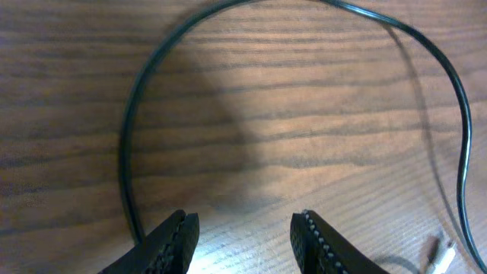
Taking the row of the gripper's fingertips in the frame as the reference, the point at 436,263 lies below it.
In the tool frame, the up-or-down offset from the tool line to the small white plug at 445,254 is 9.0cm down.
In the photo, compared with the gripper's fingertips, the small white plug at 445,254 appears lower.
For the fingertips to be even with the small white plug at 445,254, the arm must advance 5.8cm.
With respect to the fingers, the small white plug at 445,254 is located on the right.
